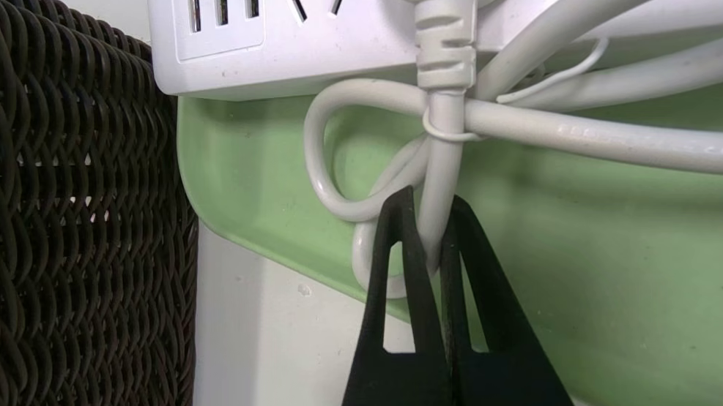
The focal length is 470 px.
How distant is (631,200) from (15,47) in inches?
6.75

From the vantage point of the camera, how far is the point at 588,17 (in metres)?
0.07

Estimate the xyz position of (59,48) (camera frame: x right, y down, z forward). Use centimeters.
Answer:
(-9.5, -4.9, 15.5)

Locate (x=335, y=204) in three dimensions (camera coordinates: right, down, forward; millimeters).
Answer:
(-8, 1, 147)

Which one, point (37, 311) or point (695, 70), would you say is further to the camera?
point (37, 311)

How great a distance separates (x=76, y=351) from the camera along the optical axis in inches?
6.83

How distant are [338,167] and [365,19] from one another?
2.32 inches

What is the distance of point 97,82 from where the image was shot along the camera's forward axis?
0.17 meters

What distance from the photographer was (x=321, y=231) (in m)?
0.16

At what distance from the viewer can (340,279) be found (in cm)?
15.3

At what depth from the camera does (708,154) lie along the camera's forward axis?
2.67 inches

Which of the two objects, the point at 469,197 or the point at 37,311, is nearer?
the point at 469,197

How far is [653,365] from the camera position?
10.4 centimetres

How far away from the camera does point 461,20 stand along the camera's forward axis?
0.275ft

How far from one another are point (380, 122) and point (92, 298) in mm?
125

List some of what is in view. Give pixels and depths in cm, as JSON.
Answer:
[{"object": "brown basket wall", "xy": [55, 249], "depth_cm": 16.3}]

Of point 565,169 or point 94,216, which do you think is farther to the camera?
point 94,216

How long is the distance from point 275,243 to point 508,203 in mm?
88
